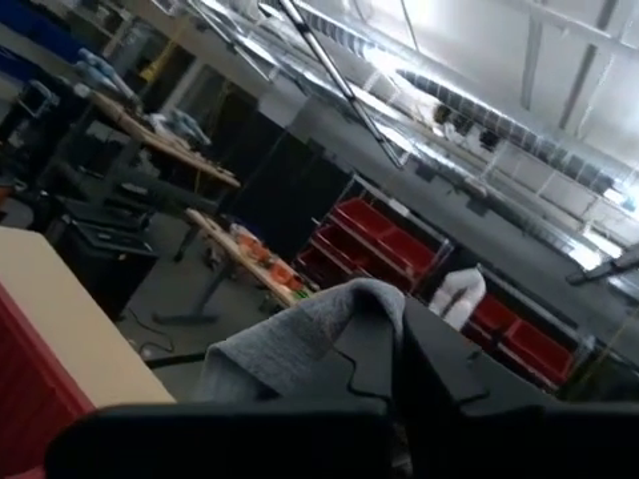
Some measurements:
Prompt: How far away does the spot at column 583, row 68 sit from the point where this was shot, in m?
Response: approximately 2.490 m

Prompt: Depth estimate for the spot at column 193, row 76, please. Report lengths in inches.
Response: approximately 190.1 in

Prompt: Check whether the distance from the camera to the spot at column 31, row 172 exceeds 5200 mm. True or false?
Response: false

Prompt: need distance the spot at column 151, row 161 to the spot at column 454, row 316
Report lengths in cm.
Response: approximately 287.6 cm

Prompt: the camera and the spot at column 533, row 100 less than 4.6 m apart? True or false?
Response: true

